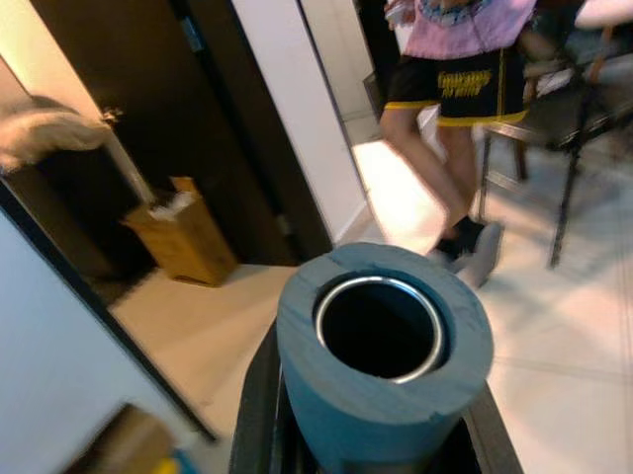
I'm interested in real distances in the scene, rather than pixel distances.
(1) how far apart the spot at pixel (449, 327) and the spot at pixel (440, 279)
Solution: 0.9 centimetres
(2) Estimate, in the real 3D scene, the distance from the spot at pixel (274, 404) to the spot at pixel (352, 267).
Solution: 2.7 centimetres
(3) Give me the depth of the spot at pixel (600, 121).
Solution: 106.6 centimetres
